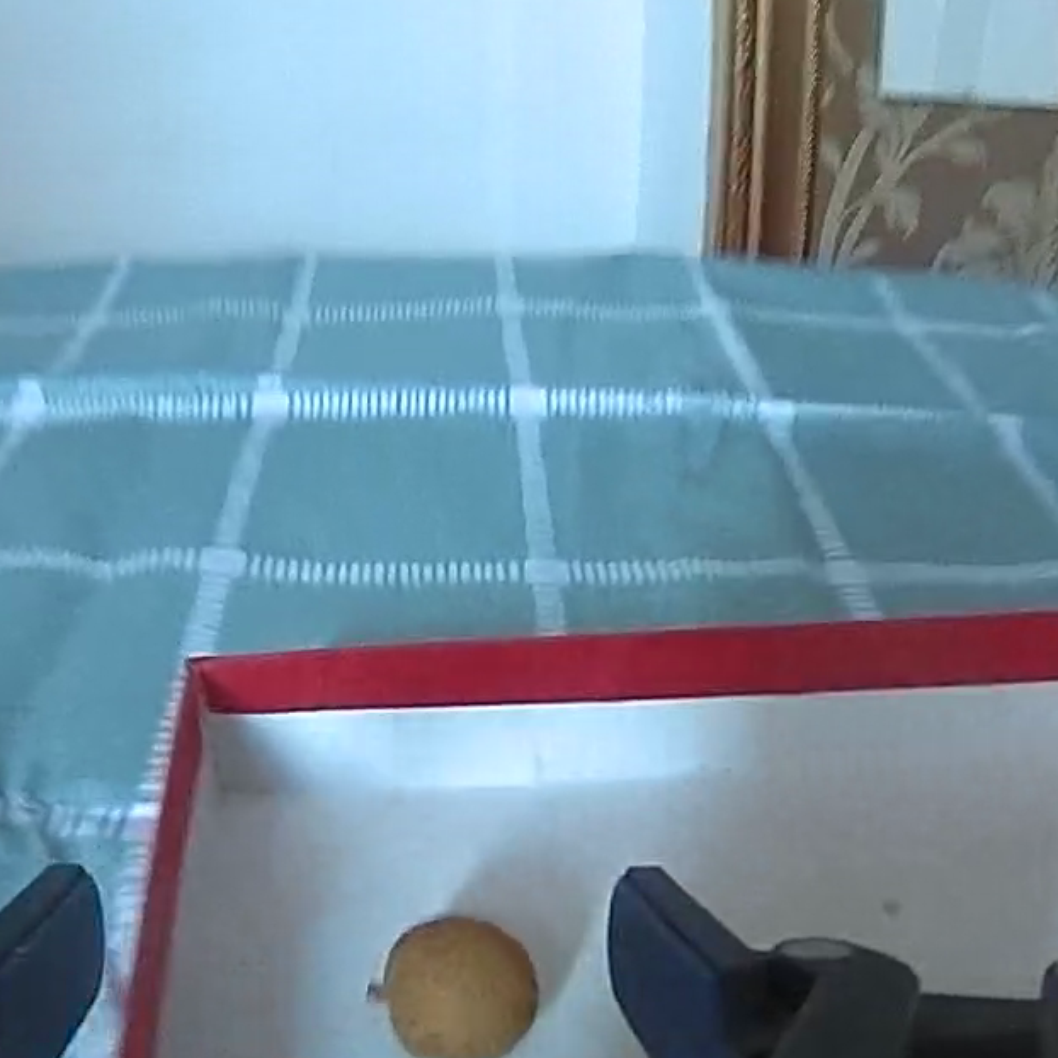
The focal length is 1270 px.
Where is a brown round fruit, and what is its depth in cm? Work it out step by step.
Pixel: (455, 990)
Edges: (391, 1020), (532, 961)
Span in pixels = √((532 − 391)² + (1020 − 961)²) = 153 px
True span ≈ 2.6 cm
Depth = focal length × true span ÷ span in pixels = 1270 × 2.6 ÷ 153 = 21.6 cm
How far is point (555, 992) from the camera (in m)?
0.224
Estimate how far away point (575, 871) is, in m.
0.249
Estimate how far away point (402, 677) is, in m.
0.265
